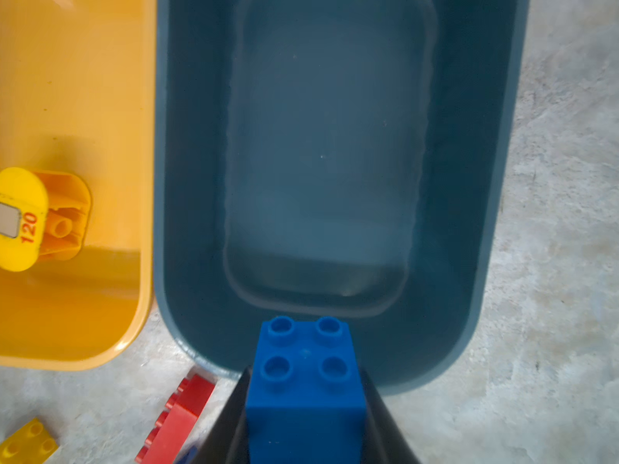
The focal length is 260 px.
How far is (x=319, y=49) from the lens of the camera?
17.6 centimetres

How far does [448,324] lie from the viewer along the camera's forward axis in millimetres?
139

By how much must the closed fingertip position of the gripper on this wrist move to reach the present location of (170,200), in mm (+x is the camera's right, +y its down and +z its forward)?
(-67, -65, 35)

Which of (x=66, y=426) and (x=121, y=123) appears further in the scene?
(x=66, y=426)

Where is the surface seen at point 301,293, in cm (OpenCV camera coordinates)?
(-0.6, 4.3, 19.4)

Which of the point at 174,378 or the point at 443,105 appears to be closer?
the point at 443,105

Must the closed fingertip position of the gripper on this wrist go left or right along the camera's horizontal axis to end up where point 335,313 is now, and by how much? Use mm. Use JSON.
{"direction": "right", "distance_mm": 21}

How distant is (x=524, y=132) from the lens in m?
0.183

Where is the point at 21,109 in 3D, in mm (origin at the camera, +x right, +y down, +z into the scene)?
(-209, -84, 185)

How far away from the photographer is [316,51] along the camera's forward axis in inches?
6.93

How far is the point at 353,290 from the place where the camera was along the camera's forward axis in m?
0.193

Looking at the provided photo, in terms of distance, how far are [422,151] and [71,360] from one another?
239 mm

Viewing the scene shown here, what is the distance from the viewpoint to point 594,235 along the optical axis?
18.9 centimetres

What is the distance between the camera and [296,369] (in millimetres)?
75

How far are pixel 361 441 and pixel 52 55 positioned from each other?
28.2cm

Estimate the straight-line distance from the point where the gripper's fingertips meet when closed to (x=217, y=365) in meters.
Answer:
0.061

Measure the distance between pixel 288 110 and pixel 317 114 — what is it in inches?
0.81

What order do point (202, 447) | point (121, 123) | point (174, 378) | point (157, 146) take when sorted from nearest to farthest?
point (202, 447), point (157, 146), point (121, 123), point (174, 378)

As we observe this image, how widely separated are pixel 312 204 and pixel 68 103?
0.616 feet

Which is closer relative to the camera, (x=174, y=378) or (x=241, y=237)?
(x=241, y=237)

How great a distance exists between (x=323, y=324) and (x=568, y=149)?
215mm

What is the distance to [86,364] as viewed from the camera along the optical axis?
0.452 ft

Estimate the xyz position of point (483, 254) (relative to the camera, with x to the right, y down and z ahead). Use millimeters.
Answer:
(82, 10, 125)

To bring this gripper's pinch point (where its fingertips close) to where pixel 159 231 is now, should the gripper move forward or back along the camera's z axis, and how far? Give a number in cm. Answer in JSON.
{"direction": "forward", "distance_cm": 3.2}

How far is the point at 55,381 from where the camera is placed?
0.699 feet

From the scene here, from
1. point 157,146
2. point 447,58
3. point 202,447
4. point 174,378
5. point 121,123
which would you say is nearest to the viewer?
point 202,447

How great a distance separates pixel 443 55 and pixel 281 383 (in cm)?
19.6
